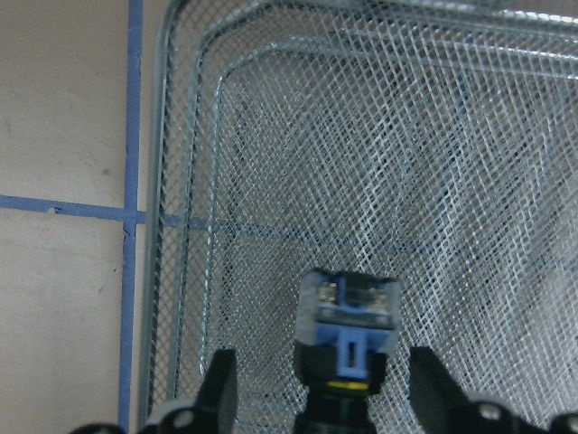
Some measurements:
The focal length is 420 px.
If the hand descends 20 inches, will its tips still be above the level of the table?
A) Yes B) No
B
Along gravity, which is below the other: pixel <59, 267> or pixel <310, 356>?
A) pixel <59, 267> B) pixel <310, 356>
A
